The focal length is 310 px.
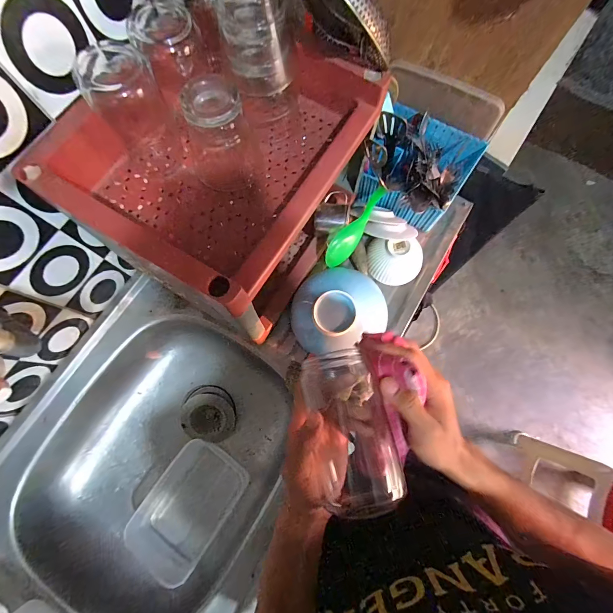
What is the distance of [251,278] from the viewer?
14.55 inches

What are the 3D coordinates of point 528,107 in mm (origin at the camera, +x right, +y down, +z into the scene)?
(453, -407, 632)

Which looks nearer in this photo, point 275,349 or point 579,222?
point 275,349

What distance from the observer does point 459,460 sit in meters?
0.284

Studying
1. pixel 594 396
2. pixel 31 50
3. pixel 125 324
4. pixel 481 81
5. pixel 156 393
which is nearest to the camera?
pixel 31 50

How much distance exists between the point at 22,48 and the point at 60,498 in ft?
2.183

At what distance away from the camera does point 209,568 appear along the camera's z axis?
1.737ft

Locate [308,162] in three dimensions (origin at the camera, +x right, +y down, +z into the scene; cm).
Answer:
(0.3, -19.8, 42.5)

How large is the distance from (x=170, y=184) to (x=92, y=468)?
56.0cm

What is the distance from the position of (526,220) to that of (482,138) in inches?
45.03

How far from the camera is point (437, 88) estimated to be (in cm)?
49.2

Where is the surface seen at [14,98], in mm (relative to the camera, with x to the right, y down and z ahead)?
(-296, -211, 313)

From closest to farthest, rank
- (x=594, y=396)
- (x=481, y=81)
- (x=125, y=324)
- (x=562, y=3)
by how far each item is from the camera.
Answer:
(x=562, y=3) → (x=481, y=81) → (x=125, y=324) → (x=594, y=396)

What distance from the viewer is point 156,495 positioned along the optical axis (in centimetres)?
57.7

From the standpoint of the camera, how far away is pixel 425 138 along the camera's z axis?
1.706 ft

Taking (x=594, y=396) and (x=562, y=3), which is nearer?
(x=562, y=3)

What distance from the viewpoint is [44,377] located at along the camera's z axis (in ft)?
1.767

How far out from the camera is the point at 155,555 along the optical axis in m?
0.534

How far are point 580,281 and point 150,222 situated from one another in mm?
1759

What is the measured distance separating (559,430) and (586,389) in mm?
213

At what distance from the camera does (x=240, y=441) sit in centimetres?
63.8

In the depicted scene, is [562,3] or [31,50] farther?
[562,3]

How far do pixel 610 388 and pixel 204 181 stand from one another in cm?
177.2
